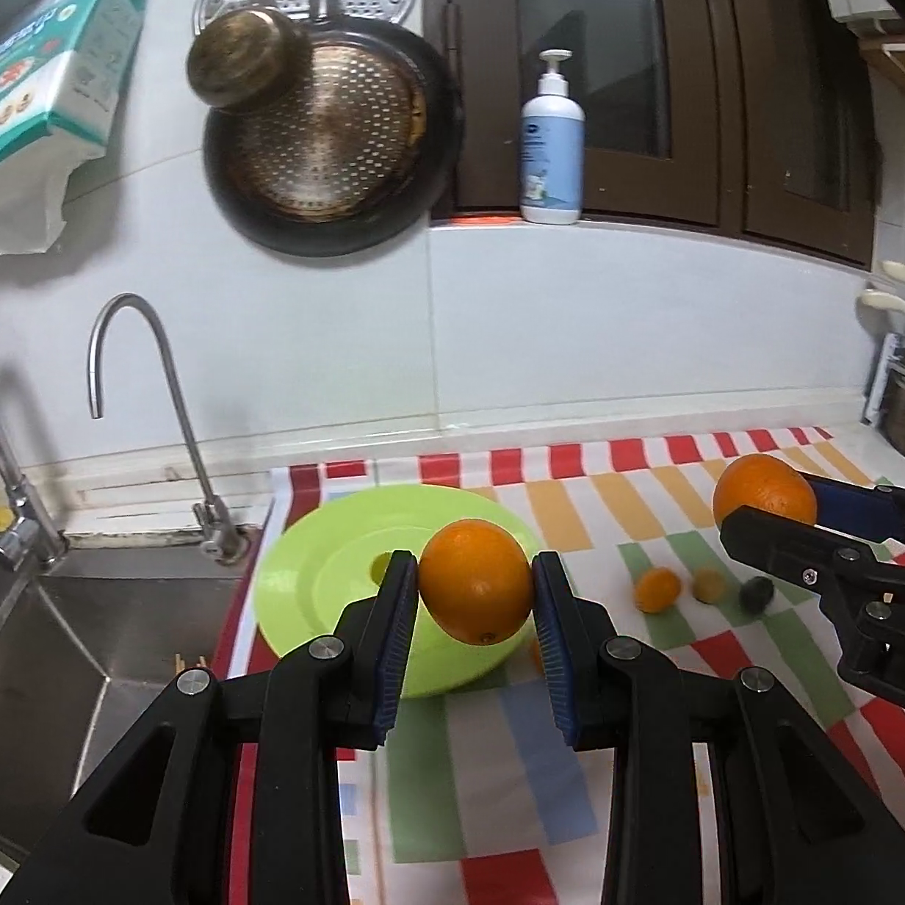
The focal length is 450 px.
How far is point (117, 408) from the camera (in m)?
0.385
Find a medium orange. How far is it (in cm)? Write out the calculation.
Position in the image: (472, 568)
Edge pixels: (447, 525), (504, 639)
Span in the image = sqrt((504 - 447)^2 + (639 - 525)^2) = 127 px
Real span: about 3.4 cm
Depth = focal length * real span / span in the image = 450 * 3.4 / 127 = 12.0 cm
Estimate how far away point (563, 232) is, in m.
0.386
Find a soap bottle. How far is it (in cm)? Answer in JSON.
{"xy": [550, 120], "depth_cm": 33.3}
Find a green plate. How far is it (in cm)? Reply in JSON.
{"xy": [322, 565], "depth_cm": 34.3}
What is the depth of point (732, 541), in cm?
13.0
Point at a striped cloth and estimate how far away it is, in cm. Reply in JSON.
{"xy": [472, 806], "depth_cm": 18.4}
